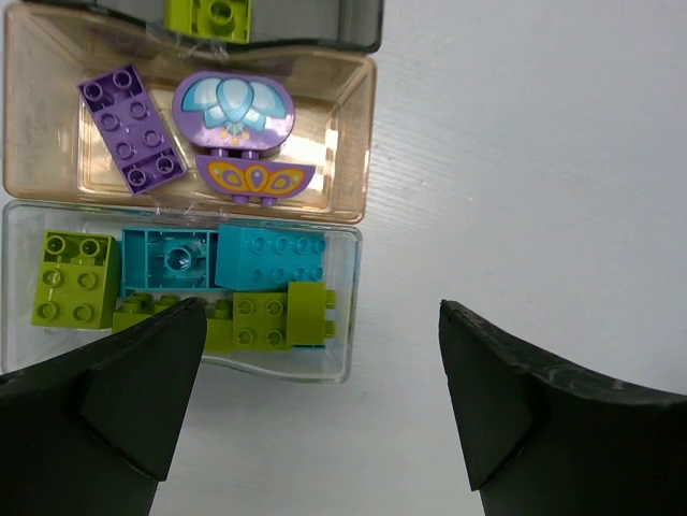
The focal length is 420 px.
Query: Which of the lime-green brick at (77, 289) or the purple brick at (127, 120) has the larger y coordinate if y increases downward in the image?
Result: the lime-green brick
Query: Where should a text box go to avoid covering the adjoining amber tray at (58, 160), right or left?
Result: right
